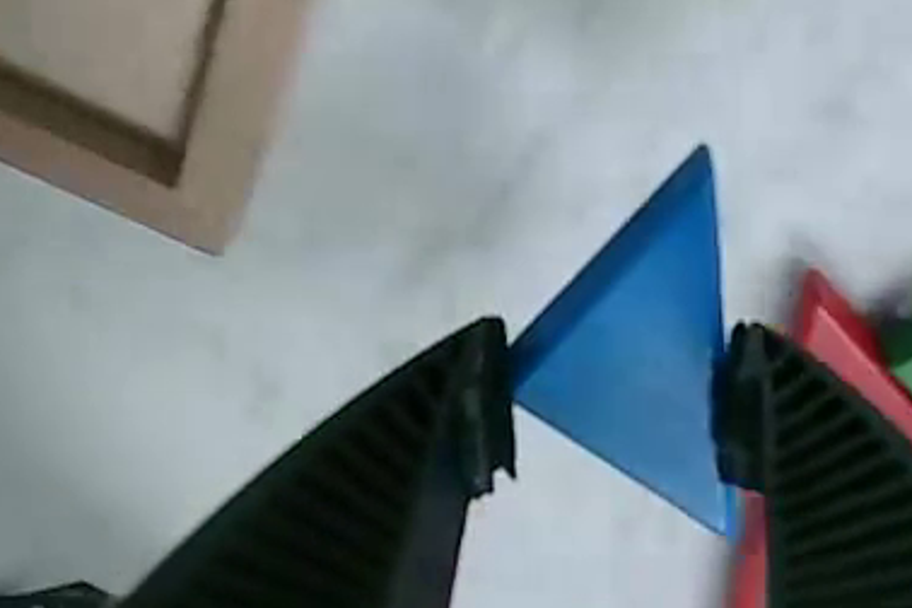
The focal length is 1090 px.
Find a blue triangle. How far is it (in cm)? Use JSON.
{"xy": [616, 363], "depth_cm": 12.2}
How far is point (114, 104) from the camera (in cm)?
16.5
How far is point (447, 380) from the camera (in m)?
0.116
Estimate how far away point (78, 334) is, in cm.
19.5
